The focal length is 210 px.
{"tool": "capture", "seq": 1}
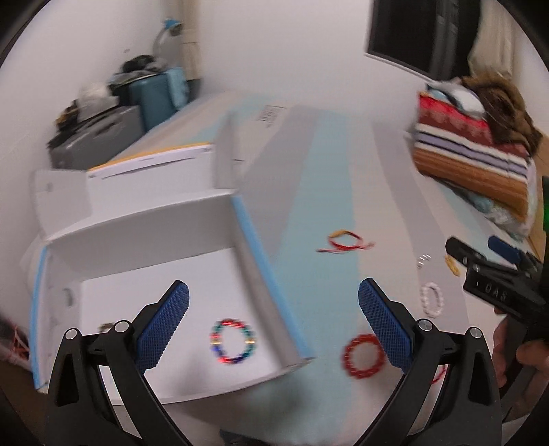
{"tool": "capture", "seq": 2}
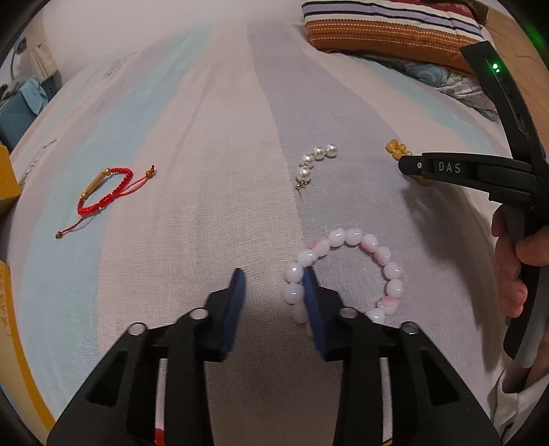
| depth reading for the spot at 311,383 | 9 centimeters |
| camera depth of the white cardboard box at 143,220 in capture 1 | 25 centimeters |
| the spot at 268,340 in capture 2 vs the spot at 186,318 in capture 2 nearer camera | the spot at 186,318 in capture 2 |
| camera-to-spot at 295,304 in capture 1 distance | 31 centimeters |
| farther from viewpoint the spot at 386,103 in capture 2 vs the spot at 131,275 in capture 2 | the spot at 386,103 in capture 2 |
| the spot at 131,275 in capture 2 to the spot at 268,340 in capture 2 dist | 10 centimeters |
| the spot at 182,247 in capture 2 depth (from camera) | 13 centimeters |
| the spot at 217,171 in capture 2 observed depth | 16 centimeters |
